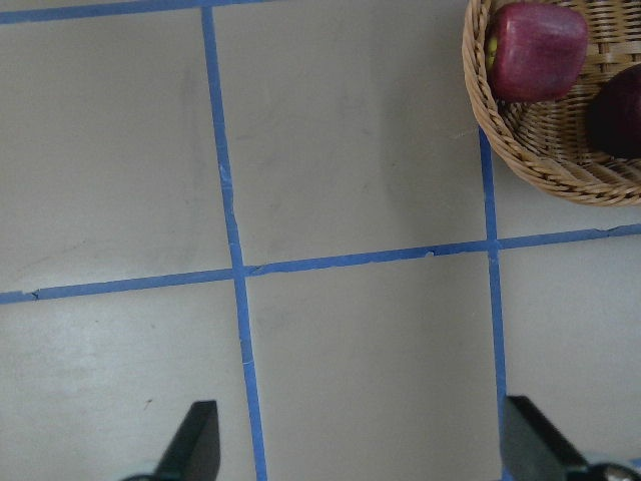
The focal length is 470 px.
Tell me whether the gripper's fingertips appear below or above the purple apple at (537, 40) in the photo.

In the photo, the gripper's fingertips are below the purple apple at (537, 40).

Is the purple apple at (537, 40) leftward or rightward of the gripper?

Right, no doubt.

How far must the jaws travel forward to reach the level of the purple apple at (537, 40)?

Close to 8.0 inches.

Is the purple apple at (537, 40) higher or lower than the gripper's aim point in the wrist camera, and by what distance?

Target offset 7.2 inches up.

